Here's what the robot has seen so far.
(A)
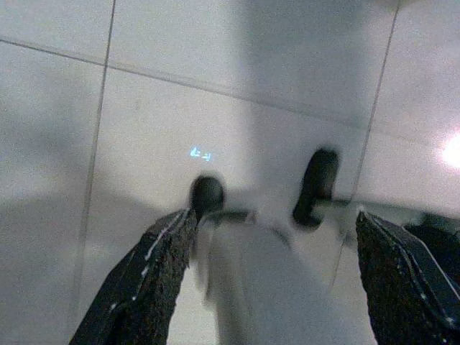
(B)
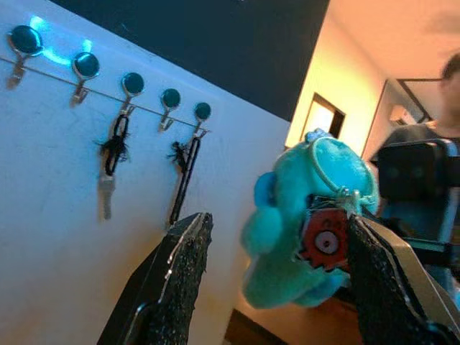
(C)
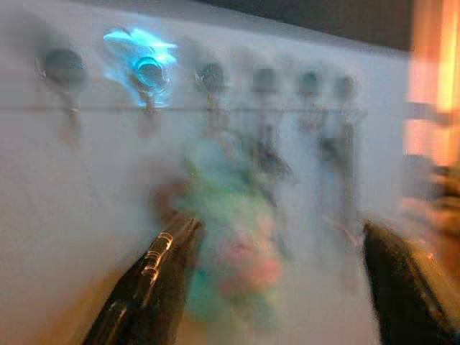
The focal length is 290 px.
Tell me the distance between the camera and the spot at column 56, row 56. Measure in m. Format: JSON {"answer_m": 0.138}
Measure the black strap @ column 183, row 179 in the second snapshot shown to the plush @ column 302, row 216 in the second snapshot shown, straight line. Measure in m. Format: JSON {"answer_m": 0.198}
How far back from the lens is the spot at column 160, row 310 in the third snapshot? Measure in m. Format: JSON {"answer_m": 0.075}
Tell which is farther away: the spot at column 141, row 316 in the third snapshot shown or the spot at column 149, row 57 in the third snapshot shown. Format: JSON {"answer": "spot at column 149, row 57 in the third snapshot shown"}
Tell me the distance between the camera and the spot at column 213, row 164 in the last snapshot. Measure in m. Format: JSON {"answer_m": 0.183}
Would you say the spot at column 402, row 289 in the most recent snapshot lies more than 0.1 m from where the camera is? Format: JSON {"answer": false}
